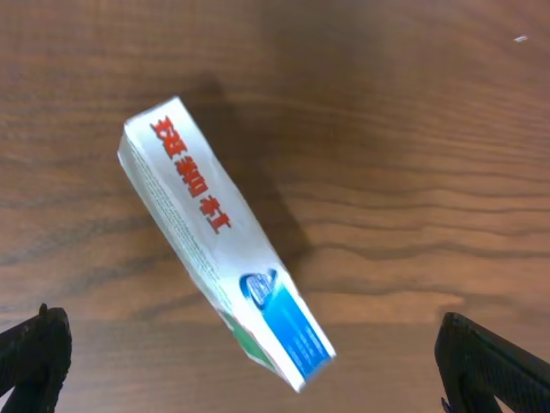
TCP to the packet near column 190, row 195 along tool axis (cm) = 5.3
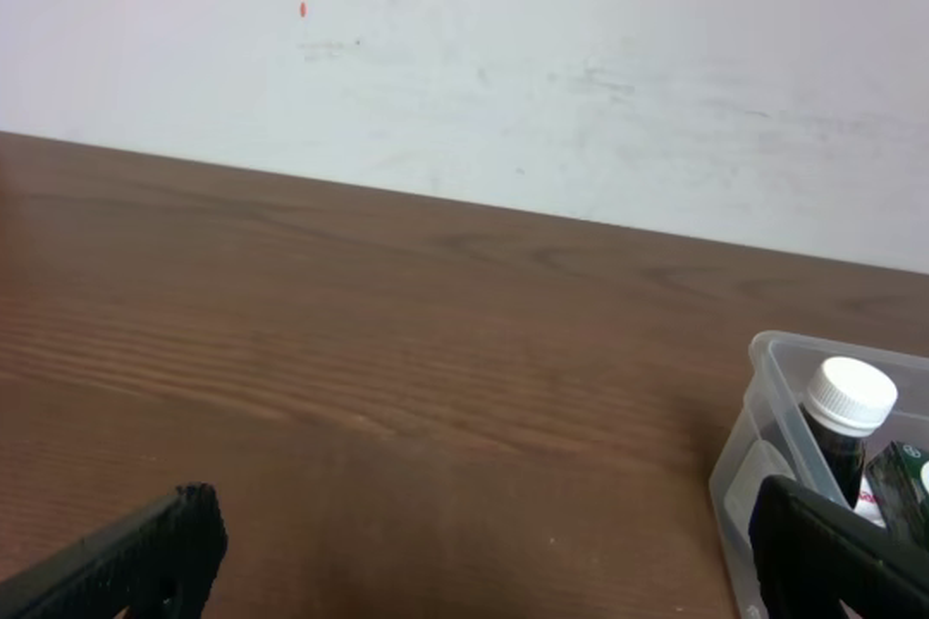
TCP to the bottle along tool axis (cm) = 11.8
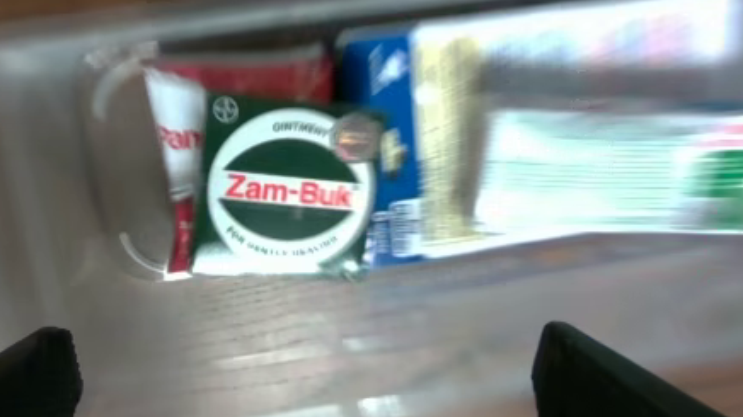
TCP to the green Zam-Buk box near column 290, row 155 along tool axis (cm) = 9.8
